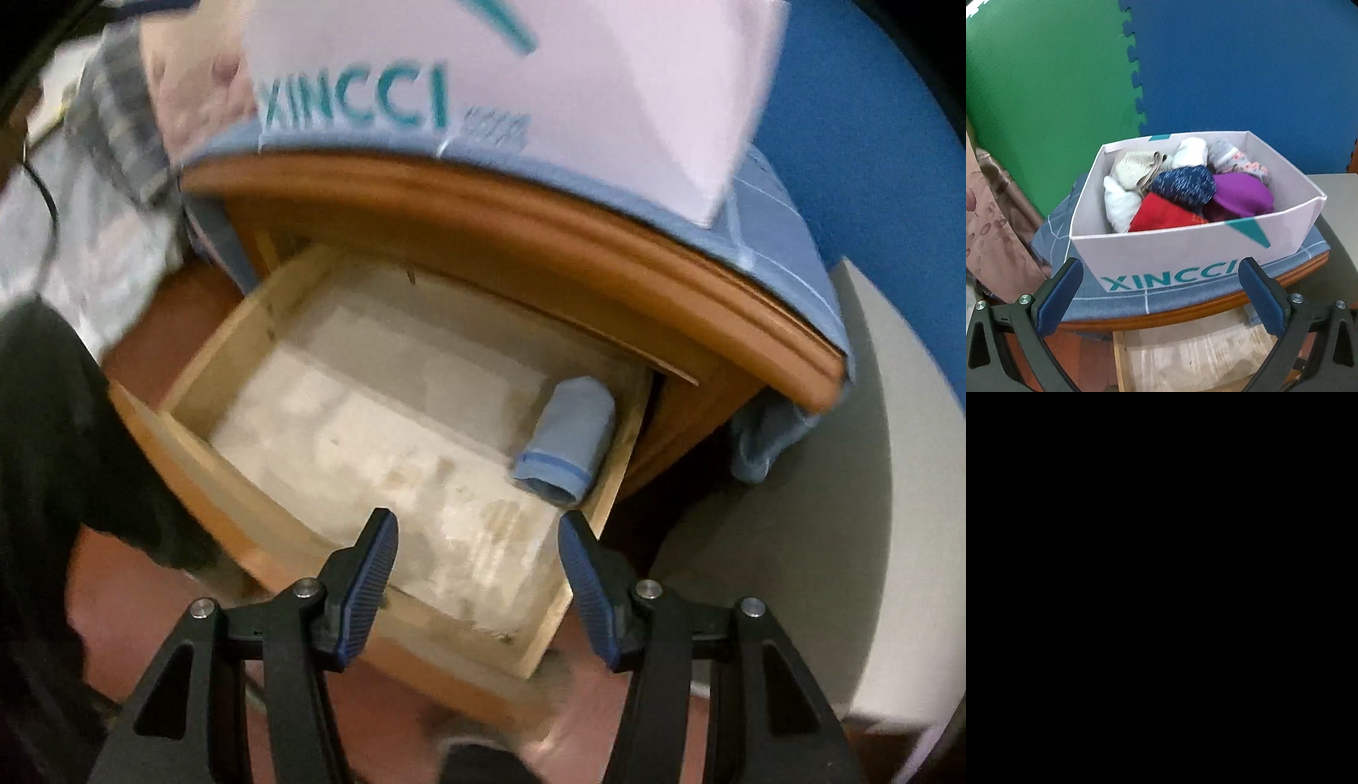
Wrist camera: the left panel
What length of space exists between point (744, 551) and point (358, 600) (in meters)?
0.332

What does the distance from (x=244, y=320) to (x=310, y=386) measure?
3.52 inches

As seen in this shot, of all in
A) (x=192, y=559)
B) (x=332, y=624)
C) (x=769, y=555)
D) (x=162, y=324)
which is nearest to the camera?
(x=332, y=624)

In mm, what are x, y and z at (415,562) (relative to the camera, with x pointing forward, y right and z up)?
(254, -43, -107)

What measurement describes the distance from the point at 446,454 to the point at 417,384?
6.9cm

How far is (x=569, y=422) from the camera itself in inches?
10.31

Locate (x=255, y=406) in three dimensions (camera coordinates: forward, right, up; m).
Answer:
(0.301, -0.205, 0.008)

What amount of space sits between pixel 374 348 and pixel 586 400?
0.194 metres

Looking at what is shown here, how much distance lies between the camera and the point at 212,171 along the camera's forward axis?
0.200 metres

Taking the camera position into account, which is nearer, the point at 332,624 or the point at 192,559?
the point at 332,624

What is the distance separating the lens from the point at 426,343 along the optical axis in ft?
1.103

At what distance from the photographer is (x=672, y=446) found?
0.827ft

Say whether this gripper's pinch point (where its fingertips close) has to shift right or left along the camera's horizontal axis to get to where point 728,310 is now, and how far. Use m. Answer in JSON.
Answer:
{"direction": "right", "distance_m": 0.118}

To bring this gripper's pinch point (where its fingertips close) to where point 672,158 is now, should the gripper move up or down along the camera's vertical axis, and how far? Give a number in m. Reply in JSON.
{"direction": "up", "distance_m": 0.142}

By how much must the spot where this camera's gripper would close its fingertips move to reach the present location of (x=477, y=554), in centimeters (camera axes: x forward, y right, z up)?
(12.9, -0.1, -6.5)

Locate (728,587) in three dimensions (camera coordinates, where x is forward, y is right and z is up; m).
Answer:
(0.249, 0.227, -0.154)

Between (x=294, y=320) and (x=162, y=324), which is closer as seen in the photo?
(x=294, y=320)

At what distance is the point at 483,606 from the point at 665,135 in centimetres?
29.4

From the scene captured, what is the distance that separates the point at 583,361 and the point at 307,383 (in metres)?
0.254

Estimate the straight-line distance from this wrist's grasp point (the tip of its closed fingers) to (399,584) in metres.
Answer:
0.155

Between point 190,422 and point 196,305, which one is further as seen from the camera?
point 196,305

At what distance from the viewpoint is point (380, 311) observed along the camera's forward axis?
0.352m

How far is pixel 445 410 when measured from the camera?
0.306 m

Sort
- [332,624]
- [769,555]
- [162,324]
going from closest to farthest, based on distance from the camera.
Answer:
[332,624] → [769,555] → [162,324]

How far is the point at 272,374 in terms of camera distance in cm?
31.7

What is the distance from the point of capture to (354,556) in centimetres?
9.3

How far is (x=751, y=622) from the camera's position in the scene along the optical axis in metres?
0.057
